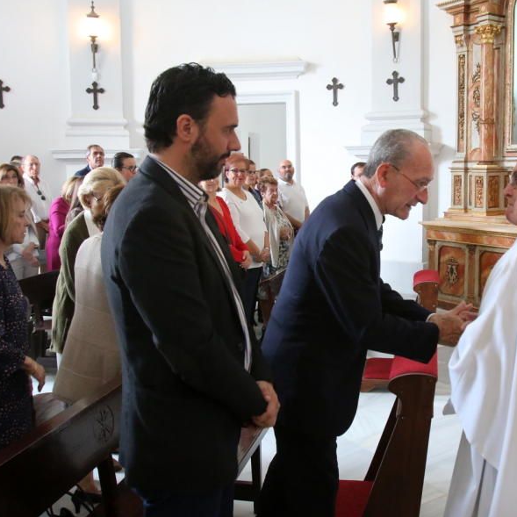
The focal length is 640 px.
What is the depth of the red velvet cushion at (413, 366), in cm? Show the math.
Edges: (390, 367), (437, 365)
Physical size ≈ 15.9 cm
Size in pixels = √((437 - 390)² + (367 - 365)²) = 47 px
Depth = focal length × physical size / size in pixels = 640 × 15.9 / 47 = 216.5 cm
